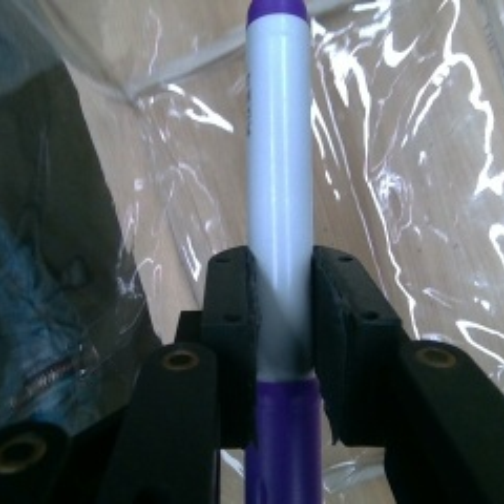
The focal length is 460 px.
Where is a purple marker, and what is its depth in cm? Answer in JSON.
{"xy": [282, 460], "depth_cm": 9.7}
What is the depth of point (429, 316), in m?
0.245
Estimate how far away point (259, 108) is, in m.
0.122
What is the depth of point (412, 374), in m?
0.069
